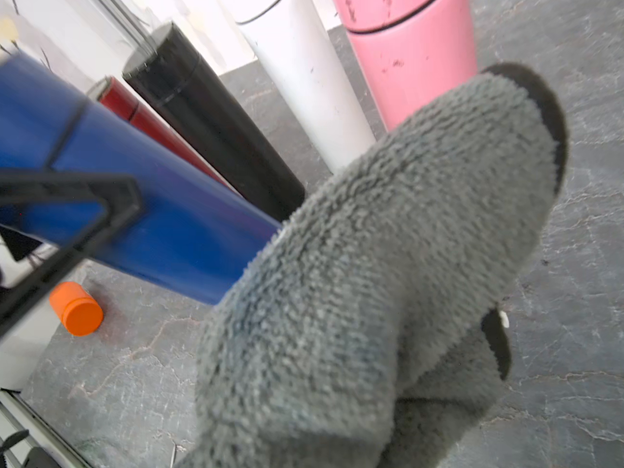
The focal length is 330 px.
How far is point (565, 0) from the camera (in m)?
0.364
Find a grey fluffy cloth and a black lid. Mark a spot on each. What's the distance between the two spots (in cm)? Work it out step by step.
Grey fluffy cloth: pixel (330, 346), depth ~ 5.3 cm
Black lid: pixel (157, 73), depth ~ 26.7 cm
Difference in the image plane ~ 17.9 cm
Depth difference = 26.7 - 5.3 = 21.4 cm
Distance = sqrt(difference in the image plane**2 + depth difference**2) = sqrt(17.9**2 + 21.4**2) = 27.9 cm
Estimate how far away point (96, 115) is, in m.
0.137
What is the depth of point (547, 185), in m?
0.066
